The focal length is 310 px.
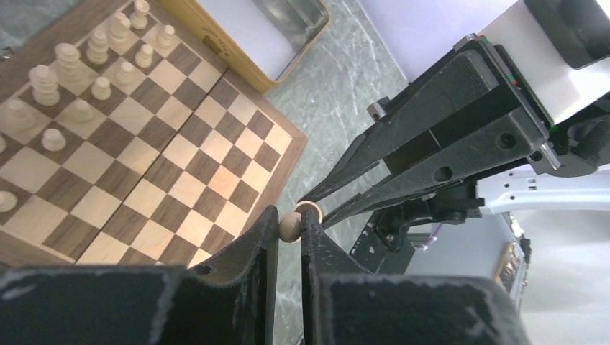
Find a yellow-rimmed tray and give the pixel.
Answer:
(240,59)

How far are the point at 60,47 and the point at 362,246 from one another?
0.45 m

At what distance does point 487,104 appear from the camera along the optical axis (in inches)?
6.00

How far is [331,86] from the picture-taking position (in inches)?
20.94

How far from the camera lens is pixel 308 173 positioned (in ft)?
1.54

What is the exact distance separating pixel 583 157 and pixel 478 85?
160 mm

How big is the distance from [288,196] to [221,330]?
1.295 ft

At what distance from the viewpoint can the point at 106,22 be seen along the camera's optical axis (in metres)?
0.32

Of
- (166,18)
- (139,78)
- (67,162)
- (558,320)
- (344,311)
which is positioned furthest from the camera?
(558,320)

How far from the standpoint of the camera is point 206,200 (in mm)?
347

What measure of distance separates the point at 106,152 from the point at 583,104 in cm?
35.4

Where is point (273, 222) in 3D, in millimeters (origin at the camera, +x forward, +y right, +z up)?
(119, -12, -18)

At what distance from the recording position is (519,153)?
0.466 feet

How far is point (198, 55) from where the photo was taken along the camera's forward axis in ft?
1.21

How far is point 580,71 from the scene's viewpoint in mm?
136

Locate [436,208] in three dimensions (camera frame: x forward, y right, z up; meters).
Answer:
(0.496, 0.211, -0.054)

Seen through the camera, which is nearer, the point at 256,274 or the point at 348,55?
the point at 256,274

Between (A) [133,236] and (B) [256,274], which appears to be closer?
(B) [256,274]
